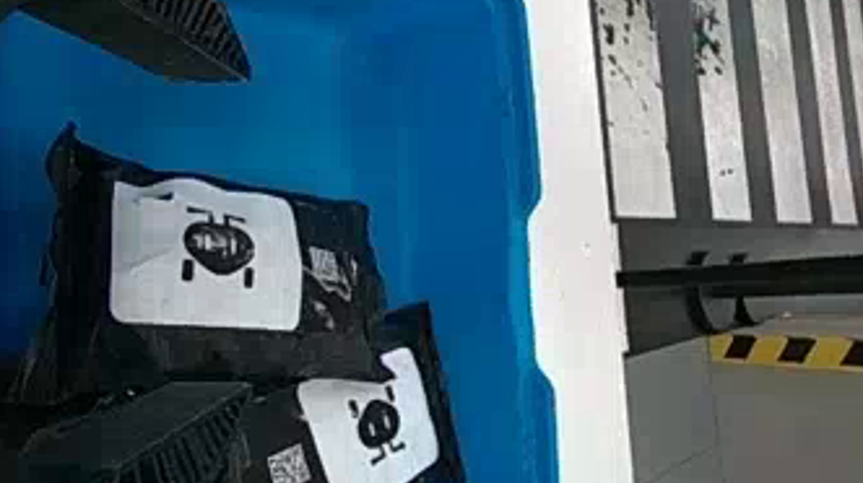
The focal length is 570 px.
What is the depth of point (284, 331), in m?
0.205
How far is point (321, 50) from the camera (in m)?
0.284
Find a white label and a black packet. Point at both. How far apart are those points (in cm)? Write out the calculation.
White label: at (204, 240), depth ≈ 18.8 cm
Black packet: at (217, 276), depth ≈ 18.9 cm
Gap across the image ≈ 1.3 cm
Depth gap = 18.9 - 18.8 = 0.1 cm
Total distance = √(gap across the image² + depth gap²) = √(1.3² + 0.1²) = 1.3 cm
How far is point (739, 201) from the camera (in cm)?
248.0
